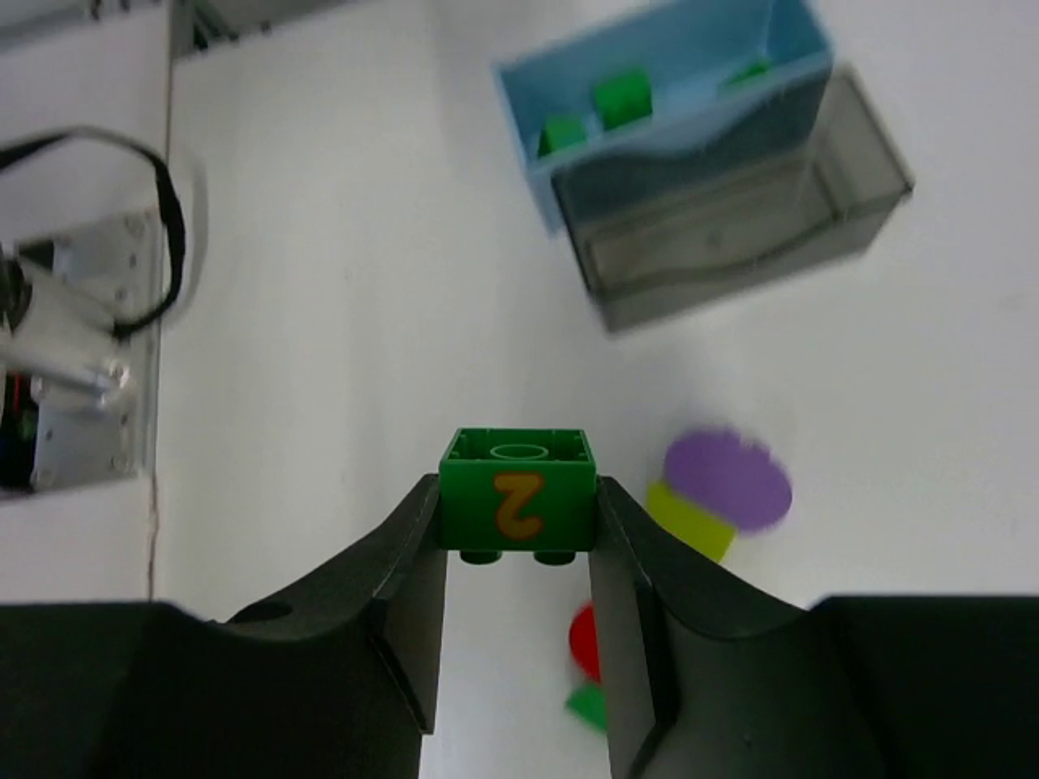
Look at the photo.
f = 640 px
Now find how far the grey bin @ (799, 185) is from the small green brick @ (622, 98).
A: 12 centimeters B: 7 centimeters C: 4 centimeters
A
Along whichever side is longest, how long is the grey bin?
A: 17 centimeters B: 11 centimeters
A
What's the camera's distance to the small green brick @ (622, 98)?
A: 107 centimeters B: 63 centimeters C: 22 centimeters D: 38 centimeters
D
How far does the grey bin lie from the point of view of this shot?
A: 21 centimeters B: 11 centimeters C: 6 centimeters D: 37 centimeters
D
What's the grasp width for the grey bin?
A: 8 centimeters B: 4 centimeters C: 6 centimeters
A
